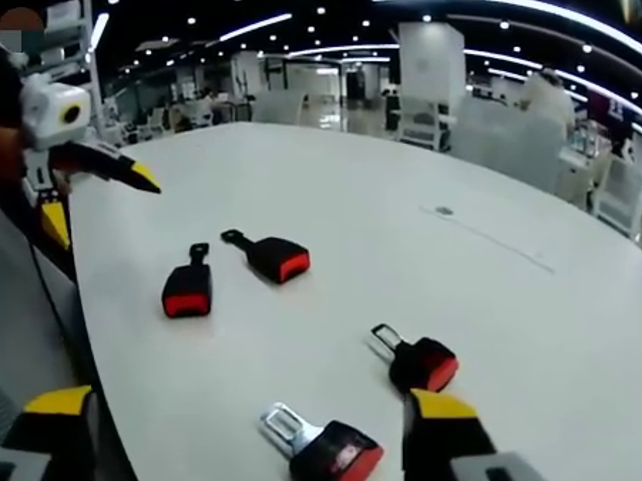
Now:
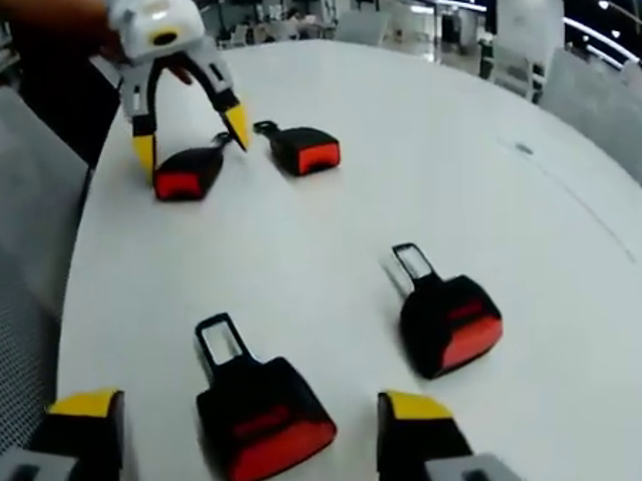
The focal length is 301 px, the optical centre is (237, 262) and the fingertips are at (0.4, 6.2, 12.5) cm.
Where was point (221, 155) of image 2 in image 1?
[209, 271]
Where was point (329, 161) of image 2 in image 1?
[302, 267]
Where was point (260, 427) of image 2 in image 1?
[343, 462]
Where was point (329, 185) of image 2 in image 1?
[306, 286]
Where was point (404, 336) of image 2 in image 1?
[397, 387]
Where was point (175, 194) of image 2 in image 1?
[183, 311]
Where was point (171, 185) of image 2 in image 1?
[180, 305]
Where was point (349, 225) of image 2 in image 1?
[332, 318]
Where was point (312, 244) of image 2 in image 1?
[311, 338]
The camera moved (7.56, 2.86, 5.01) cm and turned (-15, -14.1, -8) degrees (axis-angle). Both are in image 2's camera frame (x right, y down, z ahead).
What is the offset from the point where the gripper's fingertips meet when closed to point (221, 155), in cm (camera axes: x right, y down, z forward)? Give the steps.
In image 1: (209, 271)
Lens distortion: small
Without the rotation = (209, 271) rotated by (15, 14.1, 8) degrees = (289, 192)
Parallax in x = 289 - 221 = 68 px
Pixels from centre = 289 - 237 = 52 px
Depth = (focal length * move right - pixels from centre * move ahead) / parallax = (301 * 7.56 - 52 * 5.01) / 68 = (2275.56 - 260.52) / 68 = 2015.04 / 68 = 29.6 cm
Right of the camera: about -1.6 cm
Down from the camera: about -11.0 cm
Offset = (right, down, depth) - fingertips = (-1.6, -11.0, 29.6) - (0.4, 6.2, 12.5) = (-2.0, -17.2, 17.1) cm
Would closing now pinch that exact spot? no
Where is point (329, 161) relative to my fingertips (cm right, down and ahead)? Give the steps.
In image 1: (302, 267)
Lens distortion: too large to triangulate
Depth by eye: about 26.0 cm
Right of the camera: about 8.6 cm
Down from the camera: about -9.4 cm
Offset = (right, down, depth) - fingertips = (8.6, -9.4, 26.0) - (0.4, 6.2, 12.5) = (8.2, -15.6, 13.5) cm
Would closing now pinch that exact spot? no
